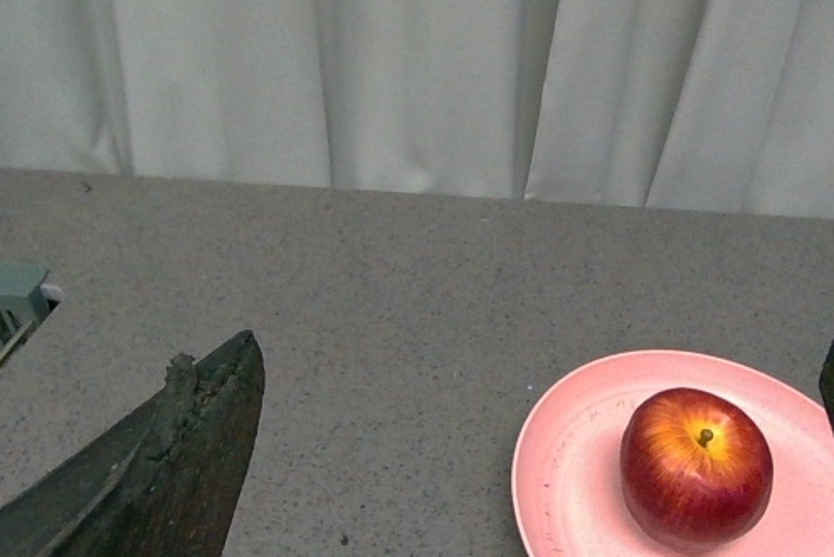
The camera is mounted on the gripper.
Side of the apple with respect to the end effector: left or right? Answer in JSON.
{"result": "right"}
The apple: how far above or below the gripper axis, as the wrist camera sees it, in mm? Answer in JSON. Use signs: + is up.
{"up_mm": -204}
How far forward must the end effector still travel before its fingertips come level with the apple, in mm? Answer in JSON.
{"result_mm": 154}
